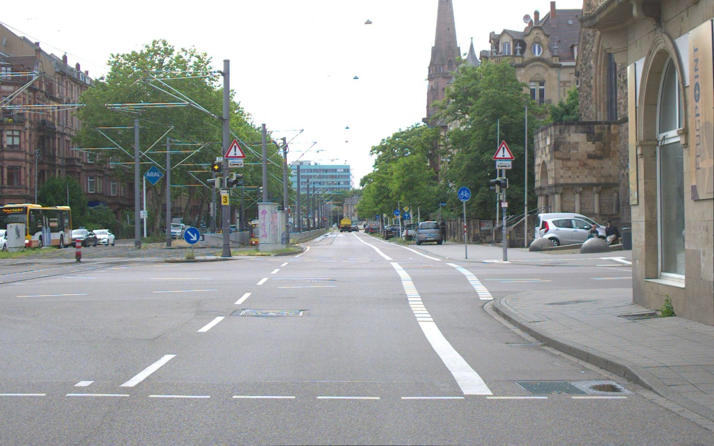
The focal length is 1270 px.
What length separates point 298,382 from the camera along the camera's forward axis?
11.9 m

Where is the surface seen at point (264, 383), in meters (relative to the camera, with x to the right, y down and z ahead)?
(-0.84, 1.52, 11.85)

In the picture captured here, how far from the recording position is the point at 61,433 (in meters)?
8.79

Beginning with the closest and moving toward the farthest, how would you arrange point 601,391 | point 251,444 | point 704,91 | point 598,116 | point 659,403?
point 251,444 → point 659,403 → point 601,391 → point 704,91 → point 598,116

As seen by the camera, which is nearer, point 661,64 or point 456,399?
point 456,399

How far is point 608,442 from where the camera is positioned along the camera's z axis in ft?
28.4

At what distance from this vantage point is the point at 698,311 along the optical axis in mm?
17072

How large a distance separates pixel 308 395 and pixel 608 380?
10.0 ft

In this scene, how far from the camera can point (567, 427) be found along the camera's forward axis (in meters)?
9.36

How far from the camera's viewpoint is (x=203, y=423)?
370 inches

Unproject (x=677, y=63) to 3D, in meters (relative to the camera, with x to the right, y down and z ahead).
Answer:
(4.77, -2.27, 18.80)

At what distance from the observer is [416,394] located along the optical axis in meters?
11.1

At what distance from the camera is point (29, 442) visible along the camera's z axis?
27.4ft

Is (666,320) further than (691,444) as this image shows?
Yes

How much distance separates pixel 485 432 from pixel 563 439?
59 centimetres

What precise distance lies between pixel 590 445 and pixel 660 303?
11125mm

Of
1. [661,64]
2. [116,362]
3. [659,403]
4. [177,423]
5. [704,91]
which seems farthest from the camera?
[661,64]

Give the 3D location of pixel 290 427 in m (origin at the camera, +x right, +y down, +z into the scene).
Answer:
(-0.46, 1.49, 9.14)

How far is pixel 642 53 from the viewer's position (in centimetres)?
2026

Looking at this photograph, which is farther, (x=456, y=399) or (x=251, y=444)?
(x=456, y=399)

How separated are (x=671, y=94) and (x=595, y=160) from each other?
170 ft

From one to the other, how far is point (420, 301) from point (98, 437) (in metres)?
15.6

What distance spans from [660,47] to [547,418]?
34.4ft
